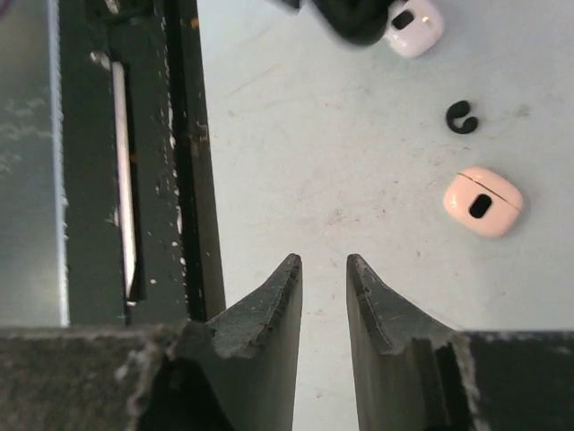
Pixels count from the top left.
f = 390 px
### Does the beige case at <475, 181> stay within the width that fits between gripper fingers opened to 3 inches? (Y/N)
Y.

### To place the black earbud at <459, 109> at the beige case at <475, 181>, would a person move it down or up in the picture?
Down.

### Camera stays still; the black earbud at <459, 109> moves. Right or left to be horizontally centred?
Left.

